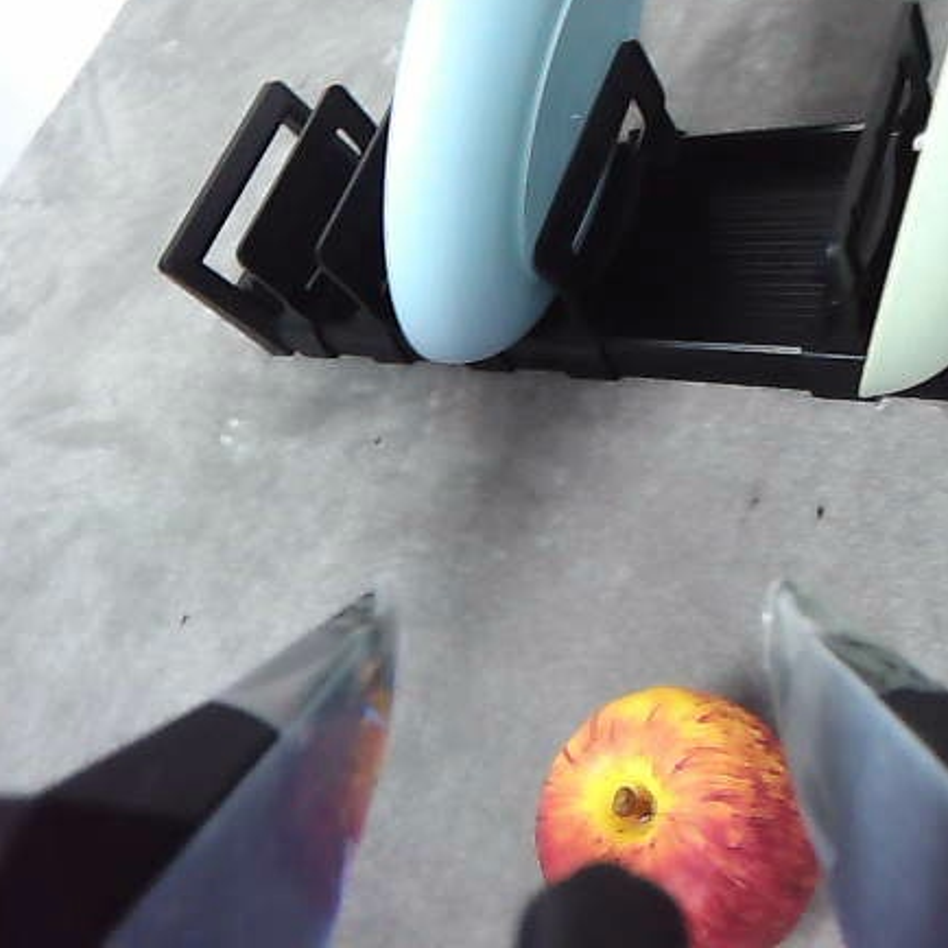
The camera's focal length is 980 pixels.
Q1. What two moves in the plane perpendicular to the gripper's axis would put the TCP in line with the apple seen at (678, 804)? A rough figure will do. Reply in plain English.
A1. Move the gripper 1 inch to the right and 4 inches down.

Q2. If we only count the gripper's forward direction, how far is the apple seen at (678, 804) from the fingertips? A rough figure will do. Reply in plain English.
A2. Still 3 inches.

